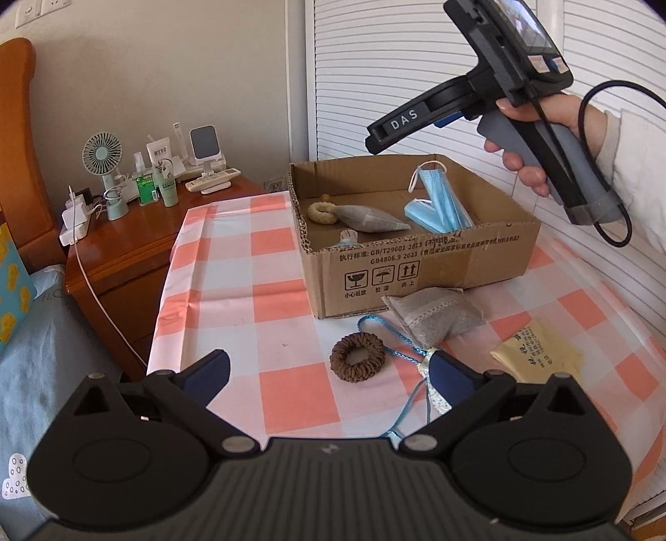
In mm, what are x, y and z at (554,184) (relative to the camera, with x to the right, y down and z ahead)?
(166, -70, 177)

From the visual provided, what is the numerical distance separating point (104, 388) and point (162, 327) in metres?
0.235

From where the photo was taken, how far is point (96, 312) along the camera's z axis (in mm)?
482

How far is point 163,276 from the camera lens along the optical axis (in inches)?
21.78

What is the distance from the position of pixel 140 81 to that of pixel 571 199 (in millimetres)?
969

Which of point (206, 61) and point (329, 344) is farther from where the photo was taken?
point (206, 61)

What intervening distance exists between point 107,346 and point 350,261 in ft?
1.957

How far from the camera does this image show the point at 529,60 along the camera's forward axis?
132mm

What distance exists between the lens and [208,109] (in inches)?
31.15

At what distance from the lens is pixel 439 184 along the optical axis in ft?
1.076

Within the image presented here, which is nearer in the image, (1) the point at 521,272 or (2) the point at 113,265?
(1) the point at 521,272

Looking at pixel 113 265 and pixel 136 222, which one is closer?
pixel 113 265

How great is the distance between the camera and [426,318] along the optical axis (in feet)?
0.835

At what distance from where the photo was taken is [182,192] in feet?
2.258

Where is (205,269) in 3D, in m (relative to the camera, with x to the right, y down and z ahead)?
(-0.146, -0.012, 0.346)

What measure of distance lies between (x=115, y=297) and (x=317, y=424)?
51.5cm

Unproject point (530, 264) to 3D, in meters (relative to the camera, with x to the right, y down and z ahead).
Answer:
(0.263, -0.021, 0.345)

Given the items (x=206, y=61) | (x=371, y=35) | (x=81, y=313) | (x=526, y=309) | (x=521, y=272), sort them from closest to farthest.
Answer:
(x=526, y=309) < (x=521, y=272) < (x=81, y=313) < (x=371, y=35) < (x=206, y=61)

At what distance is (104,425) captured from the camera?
0.054 m

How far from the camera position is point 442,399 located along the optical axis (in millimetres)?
203

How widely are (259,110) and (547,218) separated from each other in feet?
2.901

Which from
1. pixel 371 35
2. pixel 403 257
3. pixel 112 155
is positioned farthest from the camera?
pixel 371 35

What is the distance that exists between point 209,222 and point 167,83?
598 mm
